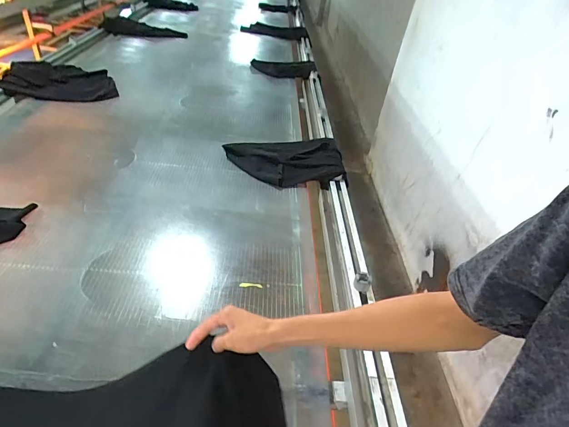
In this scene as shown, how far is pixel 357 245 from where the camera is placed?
1.015 metres

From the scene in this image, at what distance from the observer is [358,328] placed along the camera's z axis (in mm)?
501

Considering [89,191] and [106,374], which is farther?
[89,191]

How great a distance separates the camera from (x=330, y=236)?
102.0 centimetres

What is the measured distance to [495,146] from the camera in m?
1.490

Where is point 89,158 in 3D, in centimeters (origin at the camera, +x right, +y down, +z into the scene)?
(-59.0, -16.7, 110.3)

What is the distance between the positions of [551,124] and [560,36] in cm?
30.9

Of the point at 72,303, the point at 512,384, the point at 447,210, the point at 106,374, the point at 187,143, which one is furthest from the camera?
the point at 447,210

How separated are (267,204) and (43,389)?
65.7 cm

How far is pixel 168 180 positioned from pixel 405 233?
1599mm

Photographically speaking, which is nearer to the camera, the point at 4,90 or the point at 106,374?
the point at 106,374

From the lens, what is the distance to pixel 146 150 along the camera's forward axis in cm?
119.4

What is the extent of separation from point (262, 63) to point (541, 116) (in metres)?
1.356

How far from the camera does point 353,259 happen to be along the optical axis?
952mm

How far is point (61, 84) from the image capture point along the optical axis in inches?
53.39

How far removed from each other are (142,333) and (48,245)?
341mm

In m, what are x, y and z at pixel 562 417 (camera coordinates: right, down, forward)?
(0.210, 0.154, 0.275)

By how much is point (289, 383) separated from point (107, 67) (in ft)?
5.427

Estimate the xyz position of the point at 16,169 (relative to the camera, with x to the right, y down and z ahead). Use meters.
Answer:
(-0.767, -0.125, 1.042)

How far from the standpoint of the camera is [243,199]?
1.062 metres

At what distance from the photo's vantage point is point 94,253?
0.841 meters

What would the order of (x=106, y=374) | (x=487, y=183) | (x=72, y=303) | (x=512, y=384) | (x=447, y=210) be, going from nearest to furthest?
(x=512, y=384), (x=106, y=374), (x=72, y=303), (x=487, y=183), (x=447, y=210)

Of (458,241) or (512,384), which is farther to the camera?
(458,241)
